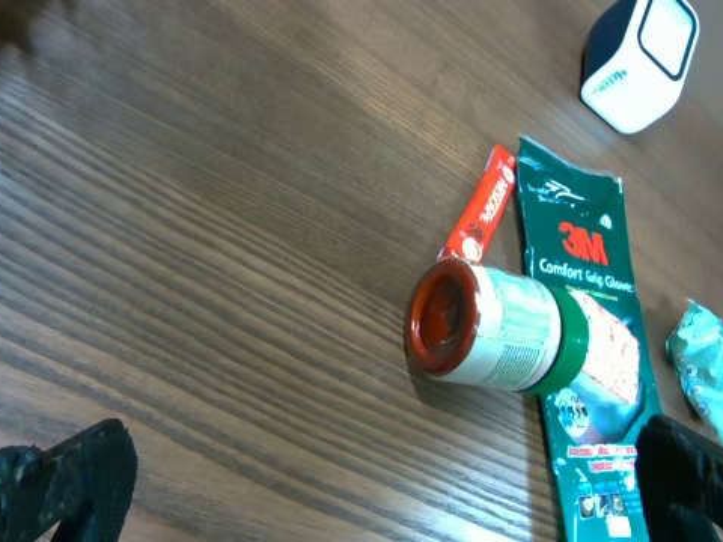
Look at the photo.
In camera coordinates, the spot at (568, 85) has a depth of 480 millimeters.
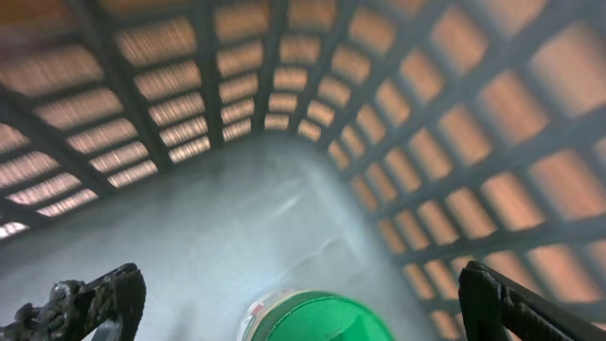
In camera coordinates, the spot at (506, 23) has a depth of 105 millimeters.
